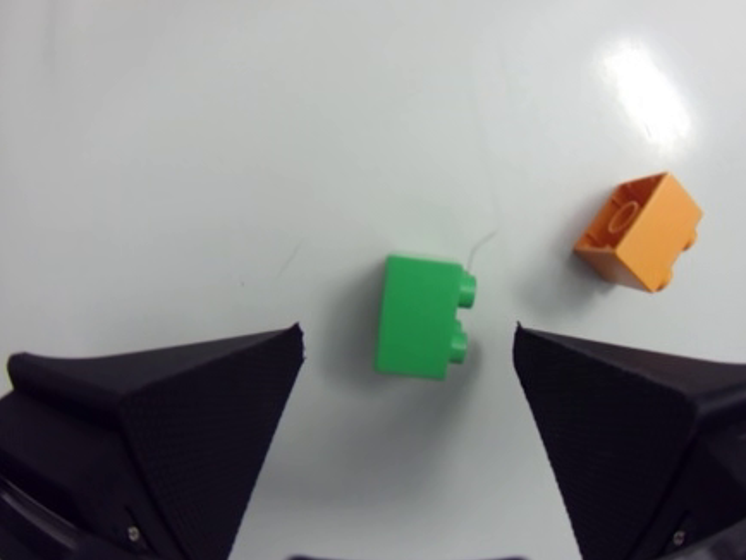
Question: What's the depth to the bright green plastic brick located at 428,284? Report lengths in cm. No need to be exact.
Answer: It's 10cm away.

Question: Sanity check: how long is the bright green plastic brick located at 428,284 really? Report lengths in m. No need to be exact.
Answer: Roughly 0.03m.

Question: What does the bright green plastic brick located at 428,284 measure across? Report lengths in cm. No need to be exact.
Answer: 2cm

